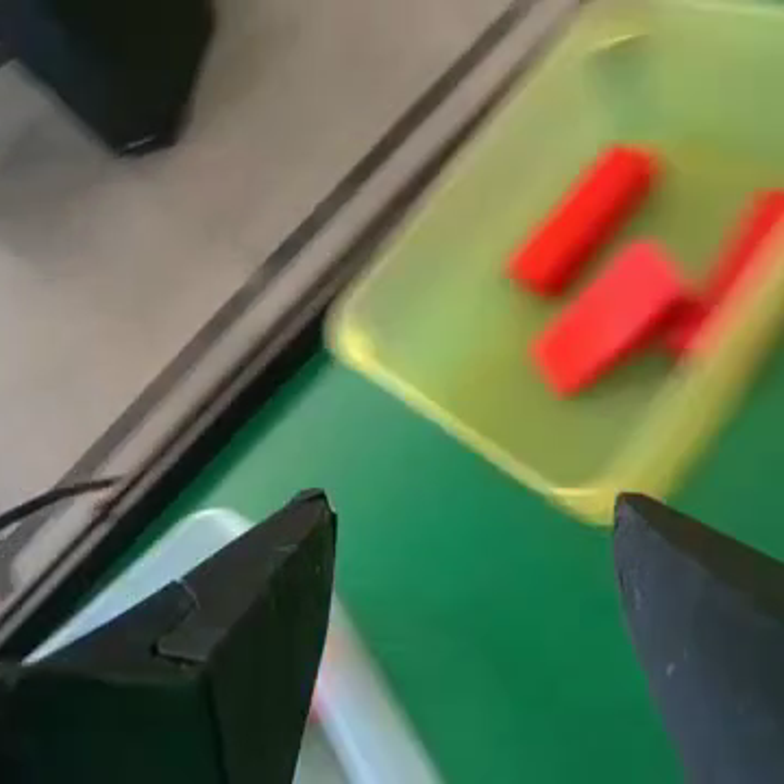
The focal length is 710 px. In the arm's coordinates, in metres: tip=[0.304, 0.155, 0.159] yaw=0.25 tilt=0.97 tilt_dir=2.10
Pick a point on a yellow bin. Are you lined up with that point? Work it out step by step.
Yellow bin: pixel (765, 94)
Spot straight below the gripper: (624, 691)
Offset right in the picture ~ 0.092 m
Offset up in the picture ~ 0.195 m
Picture right, in the arm's axes = (cos(yaw), sin(yaw)) = (cos(0.25), sin(0.25)) = (0.969, 0.247)
Picture up, in the arm's axes = (-sin(yaw), cos(yaw)) = (-0.247, 0.969)
Move = offset right * picture right + offset up * picture up = 0.092 * (0.969, 0.247) + 0.195 * (-0.247, 0.969) = (0.041, 0.212) m
New position = tip + move = (0.304, 0.155) + (0.041, 0.212) = (0.345, 0.367) m
Length of the move = sqrt(0.041**2 + 0.212**2) = 0.216 m
Lined up (within 0.02 m)? 0.216 >= 0.02, so no
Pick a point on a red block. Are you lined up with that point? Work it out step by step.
Red block: pixel (610, 188)
Spot straight below the gripper: (624, 691)
Offset right in the picture ~ 0.030 m
Offset up in the picture ~ 0.191 m
Picture right, in the arm's axes = (cos(yaw), sin(yaw)) = (cos(0.25), sin(0.25)) = (0.969, 0.247)
Picture up, in the arm's axes = (-sin(yaw), cos(yaw)) = (-0.247, 0.969)
Move = offset right * picture right + offset up * picture up = 0.030 * (0.969, 0.247) + 0.191 * (-0.247, 0.969) = (-0.018, 0.192) m
New position = tip + move = (0.304, 0.155) + (-0.018, 0.192) = (0.286, 0.347) m
Length of the move = sqrt((-0.018)**2 + 0.192**2) = 0.193 m
Lined up (within 0.02 m)? 0.193 >= 0.02, so no
